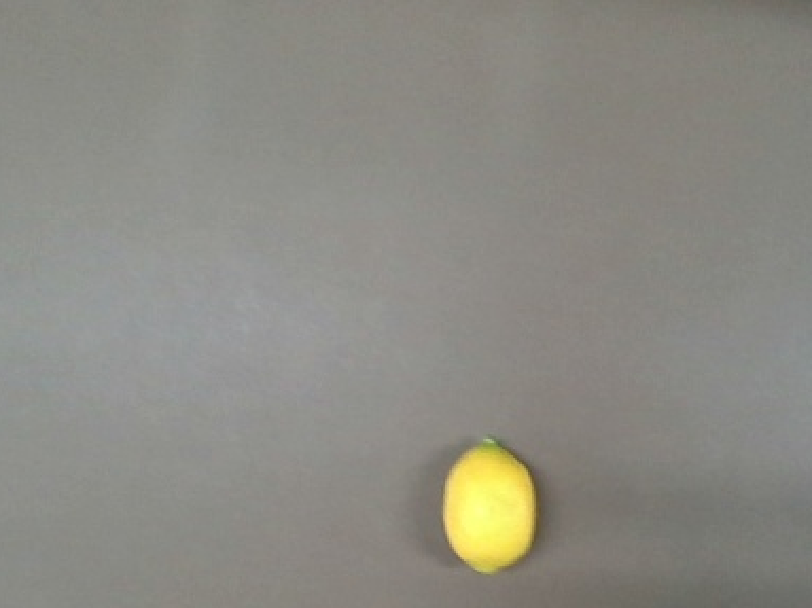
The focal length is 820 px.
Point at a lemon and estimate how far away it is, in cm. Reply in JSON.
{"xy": [488, 490], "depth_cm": 55.2}
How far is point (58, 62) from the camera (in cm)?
61.5
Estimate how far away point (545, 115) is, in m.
0.604
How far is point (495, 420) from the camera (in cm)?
60.7
